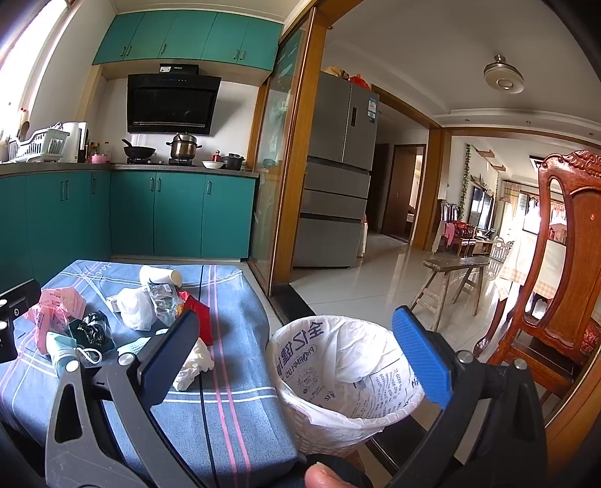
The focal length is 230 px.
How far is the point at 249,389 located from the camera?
0.797 feet

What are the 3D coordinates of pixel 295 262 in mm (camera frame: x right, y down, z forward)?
(-16, 162, 2005)

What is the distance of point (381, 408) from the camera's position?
354 millimetres

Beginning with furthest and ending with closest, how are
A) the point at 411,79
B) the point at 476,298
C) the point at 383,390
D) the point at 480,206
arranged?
1. the point at 480,206
2. the point at 411,79
3. the point at 476,298
4. the point at 383,390

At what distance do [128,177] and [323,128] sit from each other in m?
1.65

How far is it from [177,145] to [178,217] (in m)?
0.65

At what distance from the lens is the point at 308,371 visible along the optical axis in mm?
452

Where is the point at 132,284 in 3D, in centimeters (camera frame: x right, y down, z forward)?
(-37.3, 9.2, 42.0)

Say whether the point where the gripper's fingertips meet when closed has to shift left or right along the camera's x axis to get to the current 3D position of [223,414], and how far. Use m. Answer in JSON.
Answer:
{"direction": "left", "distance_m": 0.084}

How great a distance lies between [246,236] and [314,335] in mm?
1600

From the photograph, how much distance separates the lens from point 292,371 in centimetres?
42.0

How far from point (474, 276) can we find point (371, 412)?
258.6cm

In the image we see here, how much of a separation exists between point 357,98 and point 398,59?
3.630 ft

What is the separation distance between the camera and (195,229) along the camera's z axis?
5.798 feet

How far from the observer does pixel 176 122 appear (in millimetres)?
1762

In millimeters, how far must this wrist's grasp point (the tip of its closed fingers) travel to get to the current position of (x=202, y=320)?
257

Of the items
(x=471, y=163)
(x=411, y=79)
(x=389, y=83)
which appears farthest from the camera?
(x=471, y=163)

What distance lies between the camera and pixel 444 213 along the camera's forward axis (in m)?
3.60

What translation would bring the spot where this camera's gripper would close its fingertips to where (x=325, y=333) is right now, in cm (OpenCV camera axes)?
(5.8, 15.6, 33.7)

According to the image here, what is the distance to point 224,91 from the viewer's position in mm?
1948

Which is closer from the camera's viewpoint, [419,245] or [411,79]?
[411,79]

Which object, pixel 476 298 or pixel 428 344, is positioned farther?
pixel 476 298

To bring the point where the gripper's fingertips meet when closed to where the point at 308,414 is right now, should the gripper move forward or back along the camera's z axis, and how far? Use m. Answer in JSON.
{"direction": "forward", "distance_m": 0.099}

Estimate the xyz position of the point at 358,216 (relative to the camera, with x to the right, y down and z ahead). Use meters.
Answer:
(0.583, -0.258, 2.144)

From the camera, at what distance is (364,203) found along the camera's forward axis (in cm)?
213.1

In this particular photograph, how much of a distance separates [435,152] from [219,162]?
374.5 cm

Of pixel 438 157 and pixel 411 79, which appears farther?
pixel 438 157
